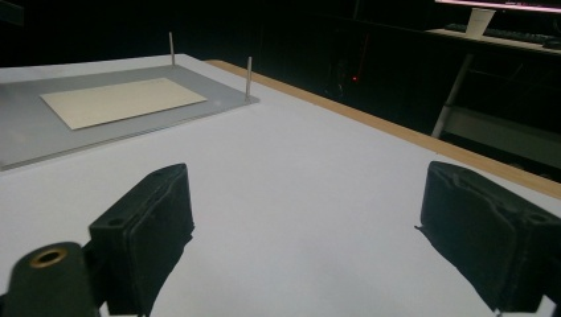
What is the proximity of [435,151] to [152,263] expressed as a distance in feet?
1.45

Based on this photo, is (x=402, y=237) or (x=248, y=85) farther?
(x=248, y=85)

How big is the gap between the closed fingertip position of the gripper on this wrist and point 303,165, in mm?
202

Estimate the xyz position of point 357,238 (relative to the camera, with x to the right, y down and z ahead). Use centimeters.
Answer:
(6.2, 6.4, 22.9)

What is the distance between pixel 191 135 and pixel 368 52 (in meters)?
1.88

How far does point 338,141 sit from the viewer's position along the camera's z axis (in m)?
0.37

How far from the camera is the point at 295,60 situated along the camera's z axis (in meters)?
1.67

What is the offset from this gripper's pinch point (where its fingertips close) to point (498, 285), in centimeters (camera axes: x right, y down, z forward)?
(4.2, 2.3, -4.6)

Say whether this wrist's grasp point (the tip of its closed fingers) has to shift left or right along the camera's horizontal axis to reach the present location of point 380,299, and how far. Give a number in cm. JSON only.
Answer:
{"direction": "right", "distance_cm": 5.6}

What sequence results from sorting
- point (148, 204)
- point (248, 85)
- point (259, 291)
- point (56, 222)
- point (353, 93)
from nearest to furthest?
point (148, 204) → point (259, 291) → point (56, 222) → point (248, 85) → point (353, 93)

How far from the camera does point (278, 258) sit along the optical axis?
0.669 ft

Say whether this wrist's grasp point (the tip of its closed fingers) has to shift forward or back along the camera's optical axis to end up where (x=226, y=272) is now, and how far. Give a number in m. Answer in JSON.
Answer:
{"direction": "forward", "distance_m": 0.077}

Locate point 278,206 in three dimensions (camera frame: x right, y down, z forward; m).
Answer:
(-0.001, 0.042, 0.251)

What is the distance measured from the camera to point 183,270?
0.19 meters

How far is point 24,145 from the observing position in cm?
28.6

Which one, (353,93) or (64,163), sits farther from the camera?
(353,93)

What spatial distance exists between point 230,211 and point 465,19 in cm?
159.5

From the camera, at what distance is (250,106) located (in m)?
0.44

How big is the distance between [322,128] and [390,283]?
244 millimetres

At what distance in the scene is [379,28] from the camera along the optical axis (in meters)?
1.07

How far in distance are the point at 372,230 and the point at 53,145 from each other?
1.053ft

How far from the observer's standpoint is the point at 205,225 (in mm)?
223

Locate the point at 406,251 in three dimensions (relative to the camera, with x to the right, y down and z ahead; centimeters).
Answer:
(9.8, 7.2, 22.2)

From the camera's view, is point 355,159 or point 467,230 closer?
point 467,230

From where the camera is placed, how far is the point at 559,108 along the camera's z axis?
1484 millimetres

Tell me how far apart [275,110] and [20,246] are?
1.080ft

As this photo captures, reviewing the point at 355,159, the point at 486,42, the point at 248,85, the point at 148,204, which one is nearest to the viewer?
the point at 148,204
